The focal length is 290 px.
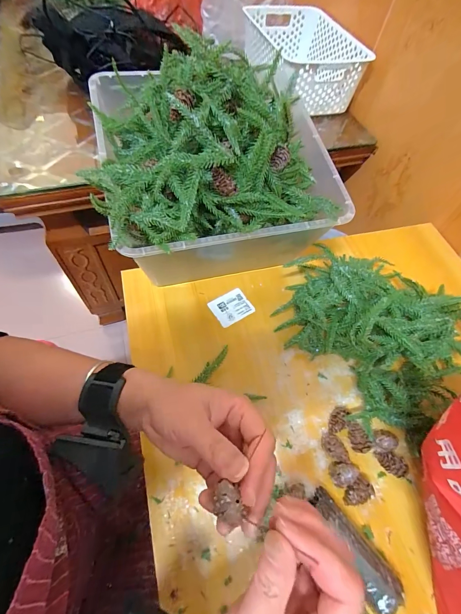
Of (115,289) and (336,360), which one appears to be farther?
(115,289)

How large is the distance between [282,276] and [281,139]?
207 mm

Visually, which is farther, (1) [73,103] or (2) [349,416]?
(1) [73,103]

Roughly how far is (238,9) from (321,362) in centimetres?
93.2

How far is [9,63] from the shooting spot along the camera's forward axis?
0.77 m

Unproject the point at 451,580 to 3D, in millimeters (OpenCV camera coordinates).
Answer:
(196, 243, 260)

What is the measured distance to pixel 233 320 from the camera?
438 millimetres

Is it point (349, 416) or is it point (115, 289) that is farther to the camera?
point (115, 289)

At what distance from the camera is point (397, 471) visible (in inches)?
13.23

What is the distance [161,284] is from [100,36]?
0.63 meters

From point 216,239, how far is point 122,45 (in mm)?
679

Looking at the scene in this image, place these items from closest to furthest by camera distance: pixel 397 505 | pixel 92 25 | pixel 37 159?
1. pixel 397 505
2. pixel 37 159
3. pixel 92 25

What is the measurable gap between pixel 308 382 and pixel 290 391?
29 mm

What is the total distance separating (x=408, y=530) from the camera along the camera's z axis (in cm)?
32.2

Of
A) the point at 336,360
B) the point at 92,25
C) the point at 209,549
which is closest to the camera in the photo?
the point at 209,549

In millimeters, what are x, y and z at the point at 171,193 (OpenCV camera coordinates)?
(-63, -121, 312)

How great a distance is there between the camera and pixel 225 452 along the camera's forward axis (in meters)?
0.18

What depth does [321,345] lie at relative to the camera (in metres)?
0.40

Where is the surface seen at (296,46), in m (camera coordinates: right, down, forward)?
(0.189, -0.751, 0.844)

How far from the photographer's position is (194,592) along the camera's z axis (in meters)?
0.28

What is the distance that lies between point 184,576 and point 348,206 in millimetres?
450

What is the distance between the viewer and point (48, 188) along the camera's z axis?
50.2 centimetres

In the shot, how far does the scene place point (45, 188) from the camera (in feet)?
1.65
